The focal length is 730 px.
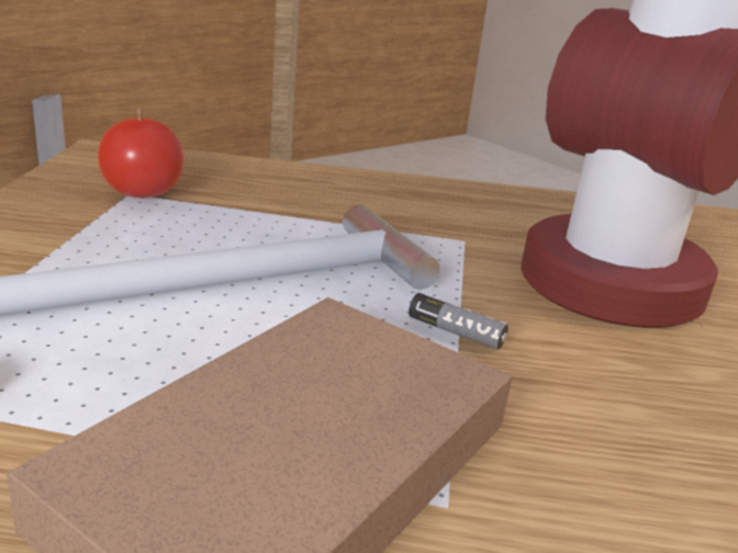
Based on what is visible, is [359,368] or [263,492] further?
[359,368]

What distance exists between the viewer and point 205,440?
0.32m

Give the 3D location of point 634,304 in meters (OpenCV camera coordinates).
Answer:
(0.183, 0.019, 0.518)

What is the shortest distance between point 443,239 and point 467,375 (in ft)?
0.88

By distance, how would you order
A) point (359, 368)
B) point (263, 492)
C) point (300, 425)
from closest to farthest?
point (263, 492) < point (300, 425) < point (359, 368)

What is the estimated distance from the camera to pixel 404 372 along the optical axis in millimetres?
383

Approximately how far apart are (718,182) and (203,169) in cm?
47.8

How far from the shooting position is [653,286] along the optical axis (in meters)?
0.51

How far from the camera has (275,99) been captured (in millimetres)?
2836

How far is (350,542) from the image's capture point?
11.17 inches

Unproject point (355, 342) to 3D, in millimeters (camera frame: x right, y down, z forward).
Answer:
(-8, 37, 405)

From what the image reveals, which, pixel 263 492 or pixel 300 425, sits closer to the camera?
pixel 263 492

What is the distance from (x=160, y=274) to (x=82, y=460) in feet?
0.68

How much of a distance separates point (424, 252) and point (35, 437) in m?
0.30

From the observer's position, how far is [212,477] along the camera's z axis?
0.30 m

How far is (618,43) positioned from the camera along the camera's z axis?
19.52 inches

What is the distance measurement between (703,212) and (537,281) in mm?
311

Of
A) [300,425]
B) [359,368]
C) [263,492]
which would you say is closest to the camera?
[263,492]

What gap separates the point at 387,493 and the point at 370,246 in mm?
287

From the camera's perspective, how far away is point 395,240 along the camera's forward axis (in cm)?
56.3

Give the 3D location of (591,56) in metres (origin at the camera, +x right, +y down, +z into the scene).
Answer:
(0.150, -0.148, 0.503)

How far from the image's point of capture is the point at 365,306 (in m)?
0.52
